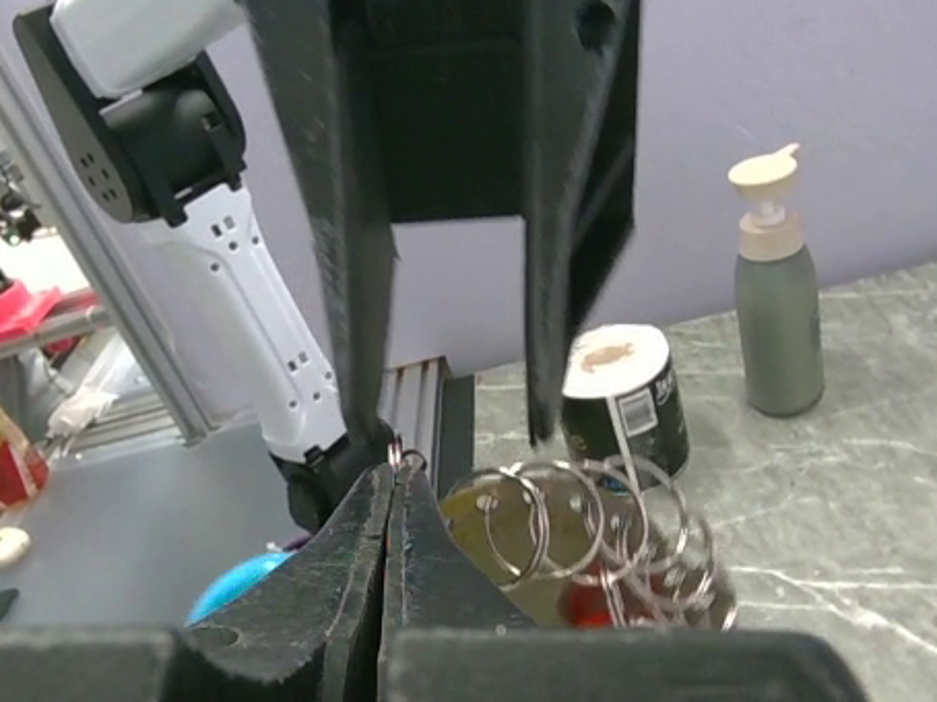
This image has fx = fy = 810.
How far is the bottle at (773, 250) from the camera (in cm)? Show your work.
Real size ≈ 21.5 cm
Endpoints: (765, 155), (787, 415)
Apparent size = √((787 - 765)² + (415 - 155)²) = 261 px
Depth = focal length · real size / apparent size = 810 · 21.5 / 261 = 66.7 cm
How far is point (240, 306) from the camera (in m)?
0.535
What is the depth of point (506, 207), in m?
0.215
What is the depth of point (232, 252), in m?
0.525
